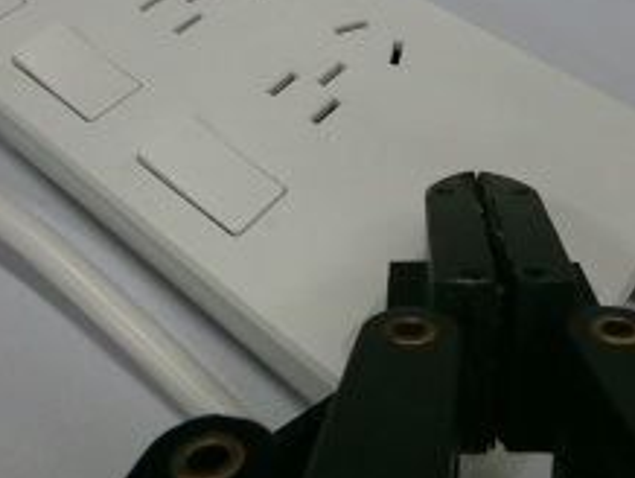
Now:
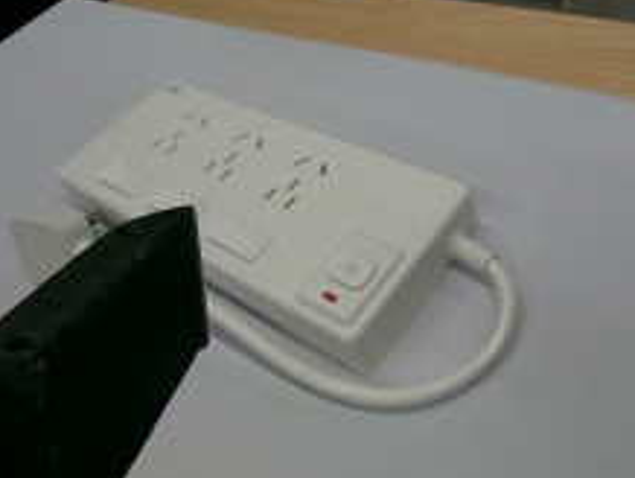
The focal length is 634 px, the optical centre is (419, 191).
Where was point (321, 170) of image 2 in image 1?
[392, 54]
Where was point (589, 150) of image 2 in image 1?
out of view
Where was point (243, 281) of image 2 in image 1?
[212, 277]
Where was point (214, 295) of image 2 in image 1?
[133, 270]
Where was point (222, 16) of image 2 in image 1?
out of view
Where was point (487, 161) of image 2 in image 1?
out of view
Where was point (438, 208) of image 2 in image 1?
out of view
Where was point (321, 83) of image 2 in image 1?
out of view
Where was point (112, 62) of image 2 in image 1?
out of view
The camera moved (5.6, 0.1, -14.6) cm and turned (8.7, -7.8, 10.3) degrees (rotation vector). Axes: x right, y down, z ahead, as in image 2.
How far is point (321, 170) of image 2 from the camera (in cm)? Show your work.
Match in image 1: (392, 54)
Lens distortion: small
With the camera's turn undone = (392, 54) rotated by (-8.7, 7.8, -10.3) degrees = (463, 151)
Shift in x = 463 − 321 = 142 px
Pixels from centre = 463 − 419 = 44 px
Depth = (focal length × move right − pixels from centre × move ahead) ÷ shift = (634 × 5.6 − 44 × (-14.6)) ÷ 142 = (3550.4 − (-642.4)) ÷ 142 = 4192.8 ÷ 142 = 29.5 cm
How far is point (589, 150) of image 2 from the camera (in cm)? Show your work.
Match in image 1: out of view, so can't triangulate
Estimated depth ≈ 30.4 cm
